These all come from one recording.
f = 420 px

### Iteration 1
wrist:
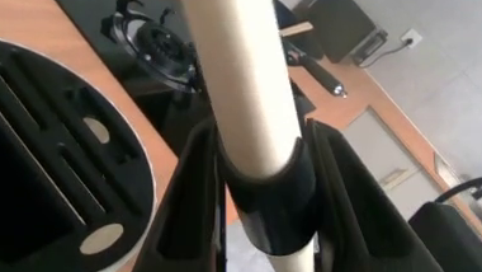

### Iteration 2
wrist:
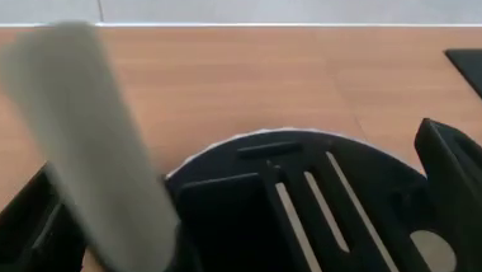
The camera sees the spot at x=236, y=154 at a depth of 17cm.
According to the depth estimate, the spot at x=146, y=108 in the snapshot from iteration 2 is 46cm from the camera.
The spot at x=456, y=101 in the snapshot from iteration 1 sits 218cm from the camera.
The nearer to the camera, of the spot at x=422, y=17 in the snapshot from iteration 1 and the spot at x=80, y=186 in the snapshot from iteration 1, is the spot at x=80, y=186 in the snapshot from iteration 1.
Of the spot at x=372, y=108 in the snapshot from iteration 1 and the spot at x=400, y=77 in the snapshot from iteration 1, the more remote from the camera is the spot at x=400, y=77 in the snapshot from iteration 1.
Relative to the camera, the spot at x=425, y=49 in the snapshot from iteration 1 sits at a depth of 222cm.
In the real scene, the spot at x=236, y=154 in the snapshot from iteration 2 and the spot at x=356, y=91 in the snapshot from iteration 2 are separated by 40cm, point to point.
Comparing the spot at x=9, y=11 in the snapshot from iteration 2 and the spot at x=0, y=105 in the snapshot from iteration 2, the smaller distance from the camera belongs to the spot at x=0, y=105 in the snapshot from iteration 2.
